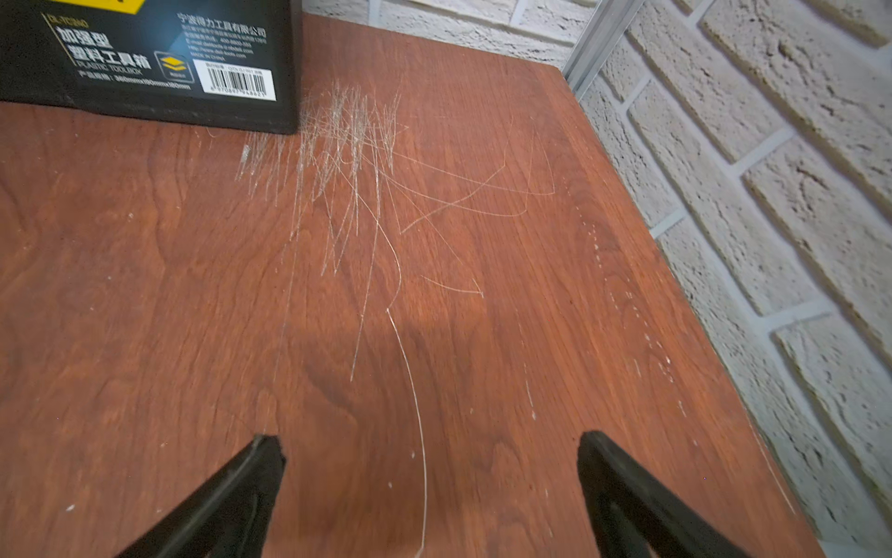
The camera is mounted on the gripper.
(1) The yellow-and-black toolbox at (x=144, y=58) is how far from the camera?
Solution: I'd estimate 18.3 centimeters.
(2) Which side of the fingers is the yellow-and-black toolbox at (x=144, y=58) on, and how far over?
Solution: Should be 17.3 centimeters left.
